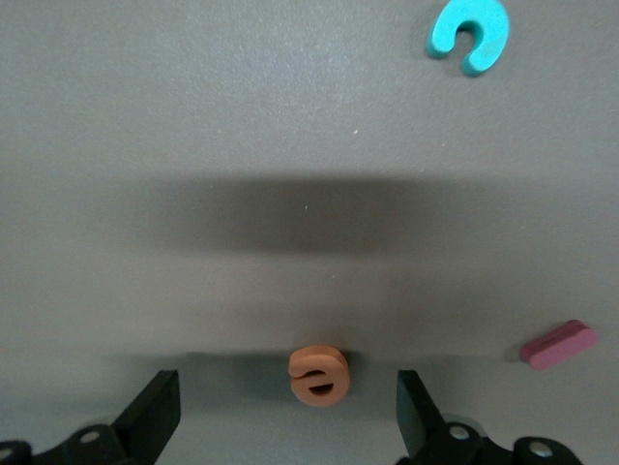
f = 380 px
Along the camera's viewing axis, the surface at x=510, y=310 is 15.5 centimeters out.
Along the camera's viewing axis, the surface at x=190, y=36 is 13.1 centimeters out.
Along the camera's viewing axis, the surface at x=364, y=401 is 16.7 centimeters out.
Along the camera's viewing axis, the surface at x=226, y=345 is 16.1 centimeters out.
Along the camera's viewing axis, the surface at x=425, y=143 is 13.9 centimeters out.
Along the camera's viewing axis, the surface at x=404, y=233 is 14.8 centimeters out.
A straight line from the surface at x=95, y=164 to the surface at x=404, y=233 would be 12.3 centimeters long.
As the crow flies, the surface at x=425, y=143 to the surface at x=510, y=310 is 7.9 centimeters.
